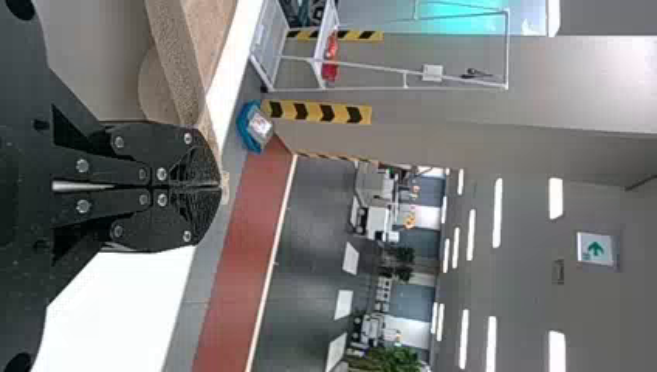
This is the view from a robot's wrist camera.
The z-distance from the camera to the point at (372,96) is 2.2 m.
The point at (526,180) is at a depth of 4.9 m.
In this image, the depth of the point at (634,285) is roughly 2.3 m.
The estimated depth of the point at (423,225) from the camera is 15.3 m.
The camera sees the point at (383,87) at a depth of 2.1 m.
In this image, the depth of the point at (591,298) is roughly 2.8 m.
